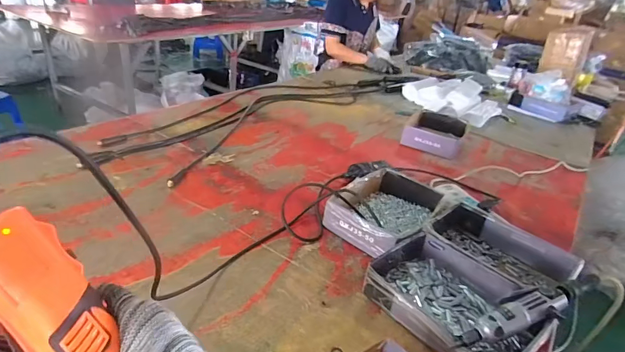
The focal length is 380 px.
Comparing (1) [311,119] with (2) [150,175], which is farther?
(1) [311,119]

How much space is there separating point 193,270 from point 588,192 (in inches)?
94.44

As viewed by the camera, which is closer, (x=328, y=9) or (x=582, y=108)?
(x=582, y=108)

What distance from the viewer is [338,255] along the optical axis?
0.74 metres

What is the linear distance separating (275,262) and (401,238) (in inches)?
9.48

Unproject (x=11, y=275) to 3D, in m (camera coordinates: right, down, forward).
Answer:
(-0.161, 0.053, 0.191)

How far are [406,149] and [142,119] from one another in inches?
34.05

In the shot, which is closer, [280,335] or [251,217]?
[280,335]

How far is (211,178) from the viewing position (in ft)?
3.01

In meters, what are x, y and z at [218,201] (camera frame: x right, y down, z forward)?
(-0.215, 0.057, 0.847)

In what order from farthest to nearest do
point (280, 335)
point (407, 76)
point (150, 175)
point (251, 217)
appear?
1. point (407, 76)
2. point (150, 175)
3. point (251, 217)
4. point (280, 335)

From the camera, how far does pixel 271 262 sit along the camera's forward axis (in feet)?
2.28

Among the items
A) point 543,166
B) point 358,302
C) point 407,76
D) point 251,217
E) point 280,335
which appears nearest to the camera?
point 280,335

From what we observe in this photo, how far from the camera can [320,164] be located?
1.08m

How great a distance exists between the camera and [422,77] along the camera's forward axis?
2143 mm

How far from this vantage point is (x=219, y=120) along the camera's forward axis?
1250 millimetres

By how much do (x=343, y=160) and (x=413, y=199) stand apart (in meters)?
0.26

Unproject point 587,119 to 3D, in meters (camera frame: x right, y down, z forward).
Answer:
(1.436, -0.291, 2.076)

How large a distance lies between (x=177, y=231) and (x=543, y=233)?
0.88m

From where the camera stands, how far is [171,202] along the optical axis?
821 millimetres

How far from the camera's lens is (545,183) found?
117.7cm

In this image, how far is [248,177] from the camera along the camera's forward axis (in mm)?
959

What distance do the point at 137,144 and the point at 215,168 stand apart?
0.26 meters
